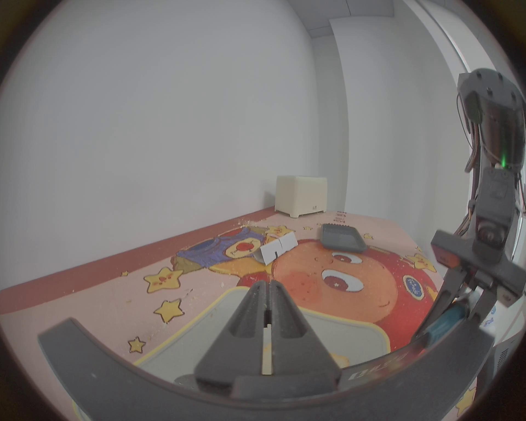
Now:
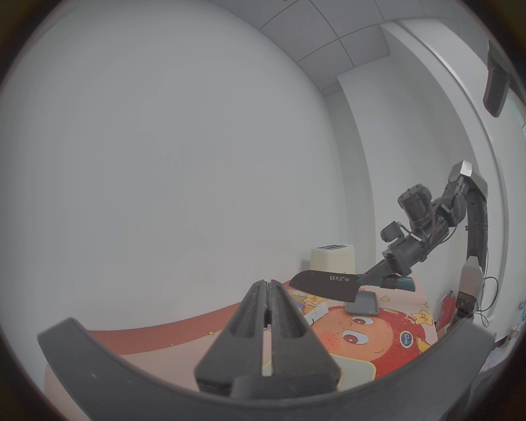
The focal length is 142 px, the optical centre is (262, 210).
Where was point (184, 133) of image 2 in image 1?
out of view
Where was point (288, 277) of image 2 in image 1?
[248, 210]
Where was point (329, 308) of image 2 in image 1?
[299, 241]
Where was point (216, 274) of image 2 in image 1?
[141, 190]
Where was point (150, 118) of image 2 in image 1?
out of view
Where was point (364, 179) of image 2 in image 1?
[341, 126]
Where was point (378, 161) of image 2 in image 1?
[359, 109]
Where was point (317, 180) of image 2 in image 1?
[290, 109]
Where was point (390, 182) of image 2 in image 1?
[369, 131]
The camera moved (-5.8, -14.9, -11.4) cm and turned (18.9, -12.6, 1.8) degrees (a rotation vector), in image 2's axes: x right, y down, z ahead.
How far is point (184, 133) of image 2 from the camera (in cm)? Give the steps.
In image 1: out of view, so can't triangulate
Estimated depth ≈ 38.9 cm
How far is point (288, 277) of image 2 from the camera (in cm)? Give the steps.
In image 1: (248, 210)
Lens distortion: too large to triangulate
Estimated depth ≈ 66.5 cm
